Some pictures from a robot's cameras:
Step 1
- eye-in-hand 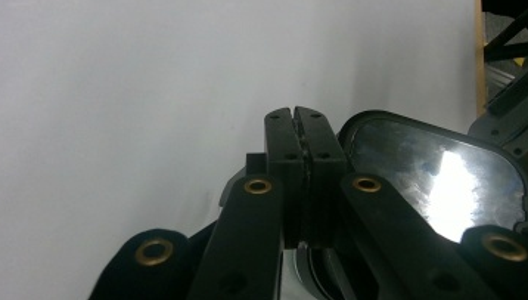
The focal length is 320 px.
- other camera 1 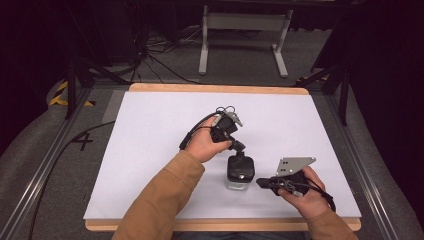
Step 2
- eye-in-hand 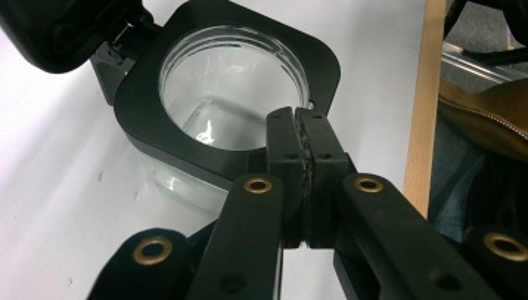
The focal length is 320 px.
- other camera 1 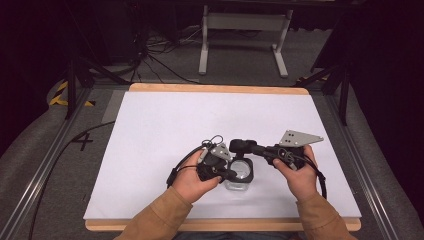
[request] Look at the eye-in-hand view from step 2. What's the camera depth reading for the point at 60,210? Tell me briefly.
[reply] Close to 17.2 centimeters.
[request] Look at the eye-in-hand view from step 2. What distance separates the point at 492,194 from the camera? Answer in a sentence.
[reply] It's 25.7 centimeters away.
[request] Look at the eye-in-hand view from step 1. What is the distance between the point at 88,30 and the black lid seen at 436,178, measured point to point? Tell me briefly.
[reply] approx 21.9 centimeters
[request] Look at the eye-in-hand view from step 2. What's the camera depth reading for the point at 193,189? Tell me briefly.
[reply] About 18.4 centimeters.
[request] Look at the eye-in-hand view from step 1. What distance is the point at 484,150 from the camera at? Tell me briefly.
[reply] Close to 11.0 centimeters.
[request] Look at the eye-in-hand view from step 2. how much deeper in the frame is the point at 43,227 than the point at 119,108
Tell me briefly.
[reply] Approximately 5.4 centimeters.
